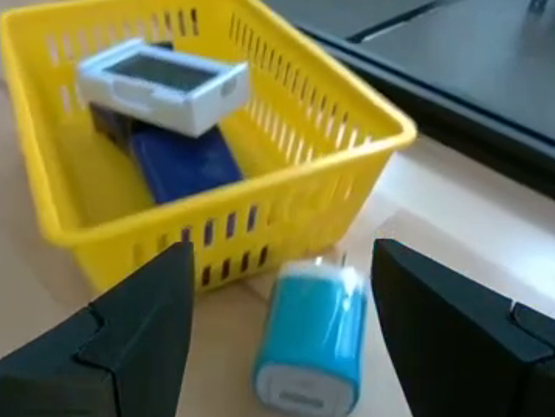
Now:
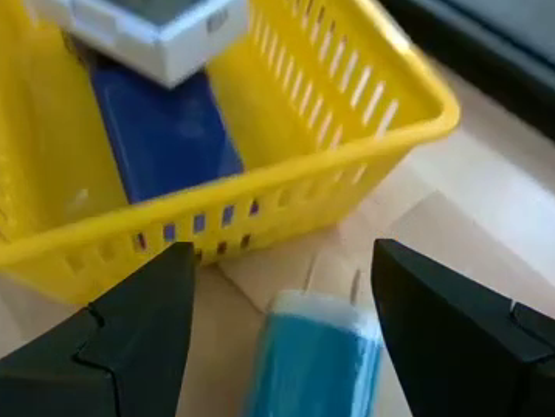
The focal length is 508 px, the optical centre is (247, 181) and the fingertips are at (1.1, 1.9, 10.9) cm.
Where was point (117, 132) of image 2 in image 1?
[153, 173]
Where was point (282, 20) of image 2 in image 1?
[274, 94]
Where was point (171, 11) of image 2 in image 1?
[194, 83]
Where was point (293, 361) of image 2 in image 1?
[295, 304]
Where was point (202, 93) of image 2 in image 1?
[219, 145]
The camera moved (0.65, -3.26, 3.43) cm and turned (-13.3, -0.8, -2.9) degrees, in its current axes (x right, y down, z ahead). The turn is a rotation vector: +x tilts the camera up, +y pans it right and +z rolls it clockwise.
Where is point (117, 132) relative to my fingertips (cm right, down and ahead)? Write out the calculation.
In image 1: (153, 173)
Lens distortion: small
Corrected for the turn = (153, 173) rotated by (13.3, 0.8, 2.9) degrees = (161, 48)
Parallax in y = 48 - 132 = -84 px
Pixels from centre = 48 - 181 = -133 px
Depth = (focal length * move down - pixels from centre * move ahead) / parallax = (508 * (-3.26) - (-133) * 3.43) / (-84) = (-1656.08 - (-456.19)) / (-84) = -1199.89 / (-84) = 14.3 cm
Right of the camera = (x - centre x) * depth / focal length = (117 - 247) * 14.3 / 508 = -3.7 cm
Down from the camera = (y - centre y) * depth / focal length = (132 - 181) * 14.3 / 508 = -1.4 cm
From the fingertips = (right, down, depth) - fingertips = (-3.7, -1.4, 14.3) - (1.1, 1.9, 10.9) = (-4.8, -3.3, 3.4) cm
Between the fingers? no
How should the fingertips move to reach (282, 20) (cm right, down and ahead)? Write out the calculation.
In image 1: (274, 94)
Lens distortion: small
Corrected for the turn = (274, 94) rotated by (13.3, 0.8, 2.9) degrees = (291, -33)
Parallax in y = -33 - 20 = -53 px
Pixels from centre = -33 - 181 = -214 px
Depth = (focal length * move down - pixels from centre * move ahead) / parallax = (508 * (-3.26) - (-214) * 3.43) / (-53) = (-1656.08 - (-734.02)) / (-53) = -922.06 / (-53) = 17.4 cm
Right of the camera = (x - centre x) * depth / focal length = (282 - 247) * 17.4 / 508 = 1.2 cm
Down from the camera = (y - centre y) * depth / focal length = (20 - 181) * 17.4 / 508 = -5.5 cm
From the fingertips = (right, down, depth) - fingertips = (1.2, -5.5, 17.4) - (1.1, 1.9, 10.9) = (0.1, -7.4, 6.5) cm
Between the fingers? no
